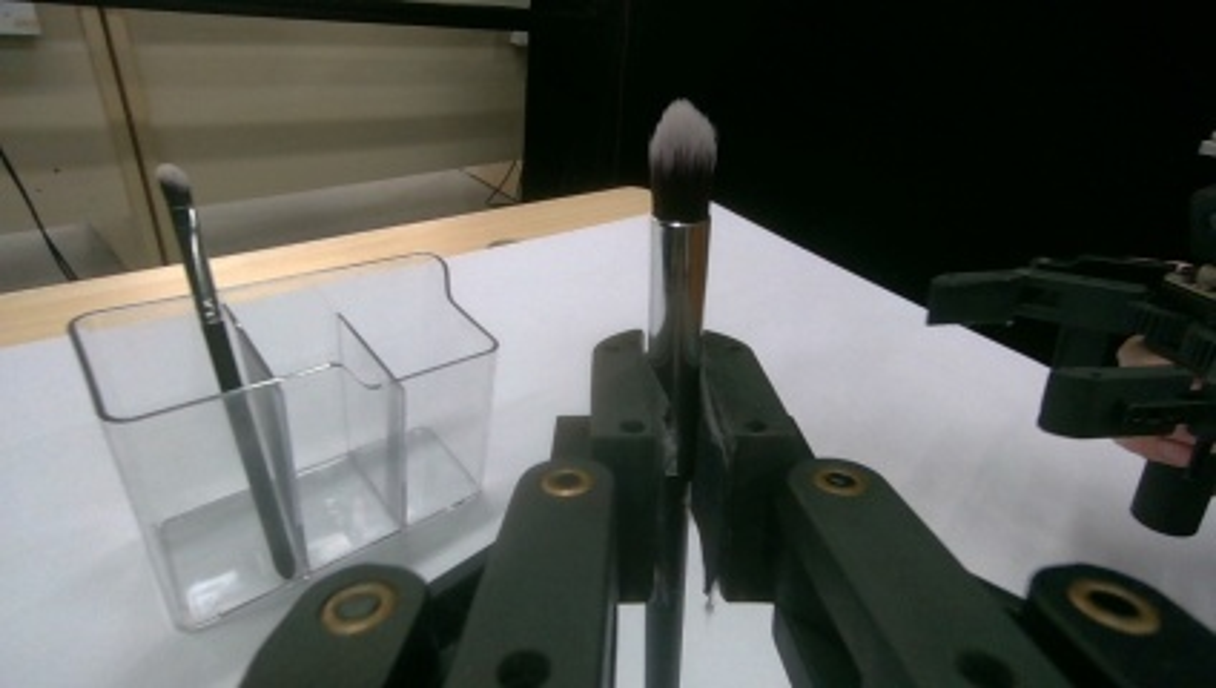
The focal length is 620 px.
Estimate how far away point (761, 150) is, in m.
1.236
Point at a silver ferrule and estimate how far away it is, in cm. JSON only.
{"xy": [678, 236], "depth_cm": 8.5}
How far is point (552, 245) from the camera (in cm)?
52.7
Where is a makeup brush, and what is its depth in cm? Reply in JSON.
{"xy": [681, 141], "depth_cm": 8.1}
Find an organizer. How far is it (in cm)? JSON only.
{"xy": [351, 422], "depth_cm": 21.6}
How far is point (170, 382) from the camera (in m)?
0.214
